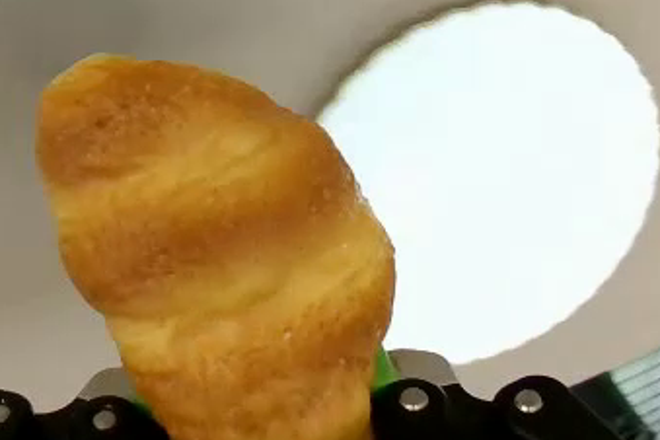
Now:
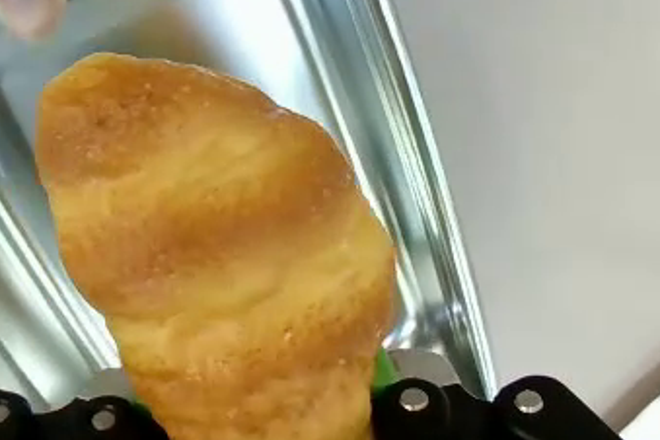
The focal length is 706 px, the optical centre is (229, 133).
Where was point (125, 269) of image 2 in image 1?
moved
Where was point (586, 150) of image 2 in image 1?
out of view
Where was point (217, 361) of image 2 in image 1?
moved
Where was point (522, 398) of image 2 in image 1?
on the gripper
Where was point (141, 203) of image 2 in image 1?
moved
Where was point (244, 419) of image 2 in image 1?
moved
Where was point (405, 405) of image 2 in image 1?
on the gripper
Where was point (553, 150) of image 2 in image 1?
out of view
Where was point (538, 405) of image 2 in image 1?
on the gripper
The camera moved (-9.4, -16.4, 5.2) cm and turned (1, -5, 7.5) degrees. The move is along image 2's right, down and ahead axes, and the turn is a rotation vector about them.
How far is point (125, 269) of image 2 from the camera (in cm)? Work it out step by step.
Match in image 1: it moved, so can't triangulate
Estimated depth ≈ 9.6 cm
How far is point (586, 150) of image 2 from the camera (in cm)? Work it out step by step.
Match in image 1: out of view, so can't triangulate
Estimated depth ≈ 22.2 cm
